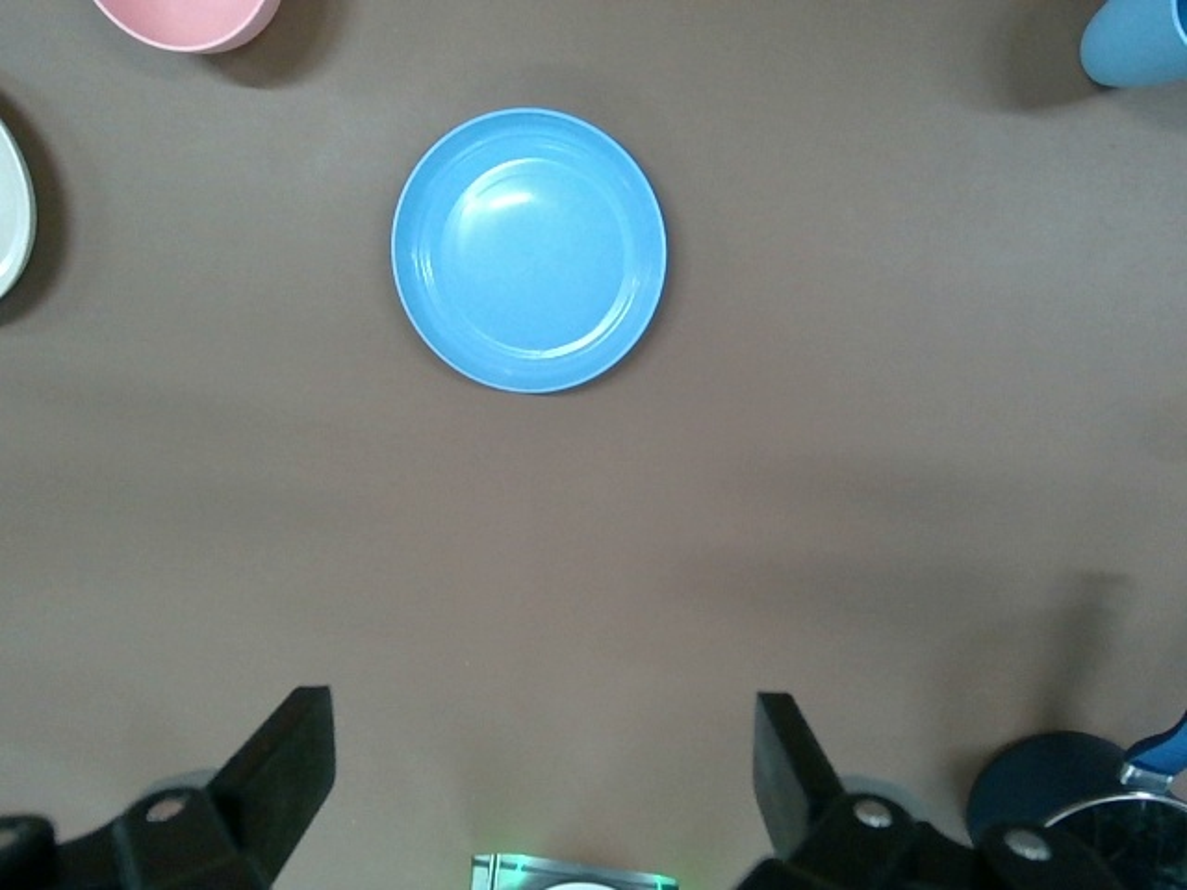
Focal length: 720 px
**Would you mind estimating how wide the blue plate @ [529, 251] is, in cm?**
20.2 centimetres

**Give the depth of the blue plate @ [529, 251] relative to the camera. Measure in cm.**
53.5 centimetres

